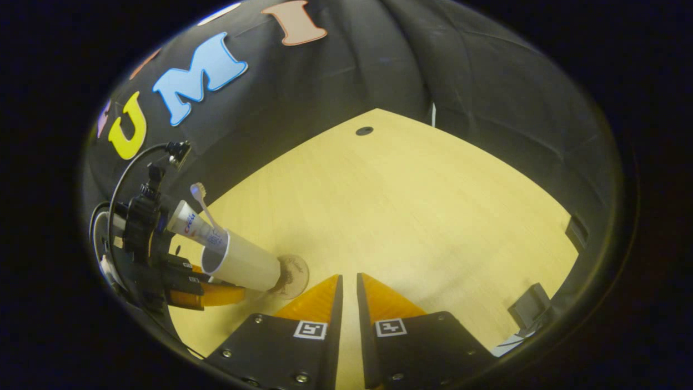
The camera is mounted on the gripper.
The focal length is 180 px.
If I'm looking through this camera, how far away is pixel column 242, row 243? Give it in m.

approximately 0.189 m

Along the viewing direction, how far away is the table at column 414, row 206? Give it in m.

approximately 0.270 m

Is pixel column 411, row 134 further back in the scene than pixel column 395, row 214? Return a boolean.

true

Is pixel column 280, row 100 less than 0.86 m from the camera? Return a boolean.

true

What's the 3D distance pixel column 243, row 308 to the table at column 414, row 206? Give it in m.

approximately 0.375 m

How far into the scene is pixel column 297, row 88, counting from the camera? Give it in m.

approximately 0.460 m

